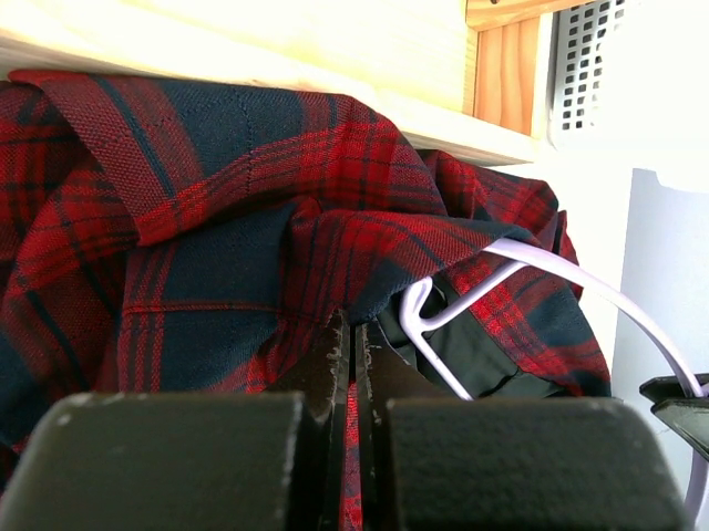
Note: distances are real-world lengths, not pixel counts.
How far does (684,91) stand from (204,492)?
0.504 metres

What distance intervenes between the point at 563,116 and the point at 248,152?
35.8cm

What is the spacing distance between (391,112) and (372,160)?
0.032 m

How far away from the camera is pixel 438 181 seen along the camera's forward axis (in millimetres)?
265

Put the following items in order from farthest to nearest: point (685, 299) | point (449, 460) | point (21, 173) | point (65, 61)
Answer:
1. point (685, 299)
2. point (21, 173)
3. point (65, 61)
4. point (449, 460)

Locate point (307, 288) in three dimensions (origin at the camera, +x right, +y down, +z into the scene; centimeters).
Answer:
(-1.7, 0.8, 16.4)

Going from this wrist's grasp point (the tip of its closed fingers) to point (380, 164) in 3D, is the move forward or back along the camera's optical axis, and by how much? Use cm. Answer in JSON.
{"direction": "forward", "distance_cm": 4.1}

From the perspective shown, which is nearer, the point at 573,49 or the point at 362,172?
the point at 362,172

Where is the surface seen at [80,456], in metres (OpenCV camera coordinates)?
(-0.020, 0.014, 0.032)

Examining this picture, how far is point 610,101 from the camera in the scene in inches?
14.51

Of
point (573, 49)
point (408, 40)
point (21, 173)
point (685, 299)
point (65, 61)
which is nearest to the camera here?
point (65, 61)

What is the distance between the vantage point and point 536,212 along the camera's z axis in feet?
1.041

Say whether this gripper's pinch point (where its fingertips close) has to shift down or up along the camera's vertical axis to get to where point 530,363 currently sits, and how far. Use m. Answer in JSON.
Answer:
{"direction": "down", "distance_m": 0.039}

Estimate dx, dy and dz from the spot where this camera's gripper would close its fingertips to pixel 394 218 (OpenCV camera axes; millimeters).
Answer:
(17, -35, 9)

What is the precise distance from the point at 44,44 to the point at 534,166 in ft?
1.282

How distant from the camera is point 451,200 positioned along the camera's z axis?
0.867 ft

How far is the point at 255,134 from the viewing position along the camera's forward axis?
15.0cm

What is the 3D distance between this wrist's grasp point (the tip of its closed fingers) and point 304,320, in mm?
21

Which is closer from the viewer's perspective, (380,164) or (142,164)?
(142,164)

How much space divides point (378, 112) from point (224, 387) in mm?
135

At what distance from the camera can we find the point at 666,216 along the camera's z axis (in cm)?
64.4

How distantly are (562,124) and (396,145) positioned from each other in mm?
291

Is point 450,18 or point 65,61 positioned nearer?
point 65,61

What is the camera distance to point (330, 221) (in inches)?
6.51

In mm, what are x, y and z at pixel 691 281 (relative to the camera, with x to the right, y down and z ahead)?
(505, 22, 635)

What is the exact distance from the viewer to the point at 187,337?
14.8cm

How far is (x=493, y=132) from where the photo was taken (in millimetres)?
269
